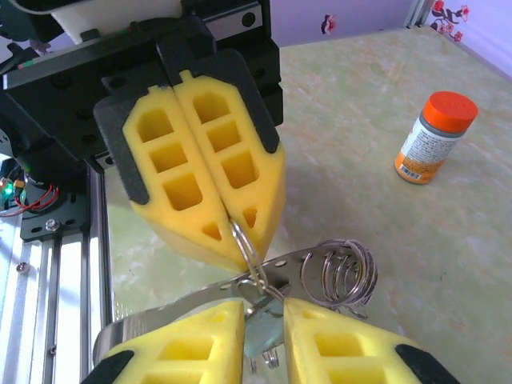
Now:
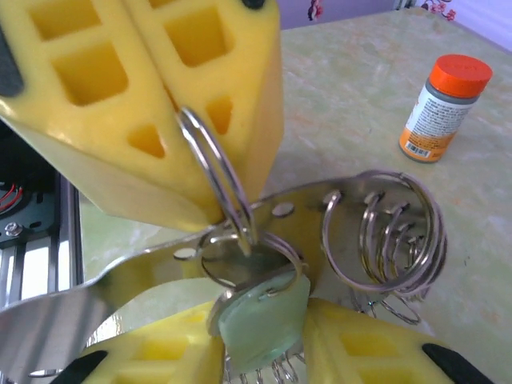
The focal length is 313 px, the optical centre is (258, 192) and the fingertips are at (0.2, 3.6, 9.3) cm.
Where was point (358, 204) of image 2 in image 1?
[322, 256]
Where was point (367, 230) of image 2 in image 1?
[326, 270]
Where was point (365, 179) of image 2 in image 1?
[324, 247]
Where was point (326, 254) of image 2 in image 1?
[305, 284]
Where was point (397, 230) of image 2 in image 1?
[346, 265]
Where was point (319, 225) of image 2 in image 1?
[300, 268]
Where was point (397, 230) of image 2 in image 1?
[346, 266]
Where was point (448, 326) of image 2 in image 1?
[420, 330]
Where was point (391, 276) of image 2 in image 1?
[342, 293]
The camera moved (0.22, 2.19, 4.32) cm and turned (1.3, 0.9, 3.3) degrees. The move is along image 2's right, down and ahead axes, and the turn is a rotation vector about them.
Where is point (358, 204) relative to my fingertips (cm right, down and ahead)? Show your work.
Match in image 1: (322, 256)
Lens distortion: small
Corrected for the turn = (322, 256) rotated by (-1.3, -0.9, -3.3) degrees = (321, 260)
Shift in y = 260 - 204 = 56 px
Pixels from centre = 260 - 192 = 68 px
Depth = (focal length * move down - pixels from centre * move ahead) / shift = (313 * 2.19 - 68 * 4.32) / 56 = (685.47 - 293.76) / 56 = 391.71 / 56 = 7.0 cm
Right of the camera = (x - centre x) * depth / focal length = (358 - 258) * 7.0 / 313 = 2.2 cm
Down from the camera = (y - centre y) * depth / focal length = (204 - 192) * 7.0 / 313 = 0.3 cm
From the fingertips = (right, down, depth) - fingertips = (2.2, 0.3, 7.0) - (0.2, 3.6, 9.3) = (2.0, -3.3, -2.3) cm
Would the fingertips close on that exact spot? no
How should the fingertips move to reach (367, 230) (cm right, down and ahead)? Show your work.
Match in image 1: (326, 270)
Lens distortion: small
Corrected for the turn = (326, 270) rotated by (-1.3, -0.9, -3.3) degrees = (326, 273)
Shift in y = 273 - 230 = 43 px
Pixels from centre = 273 - 192 = 81 px
Depth = (focal length * move down - pixels from centre * move ahead) / shift = (313 * 2.19 - 81 * 4.32) / 43 = (685.47 - 349.92) / 43 = 335.55 / 43 = 7.8 cm
Right of the camera = (x - centre x) * depth / focal length = (367 - 258) * 7.8 / 313 = 2.7 cm
Down from the camera = (y - centre y) * depth / focal length = (230 - 192) * 7.8 / 313 = 0.9 cm
From the fingertips = (right, down, depth) - fingertips = (2.7, 0.9, 7.8) - (0.2, 3.6, 9.3) = (2.5, -2.7, -1.5) cm
Would the fingertips close on that exact spot? no
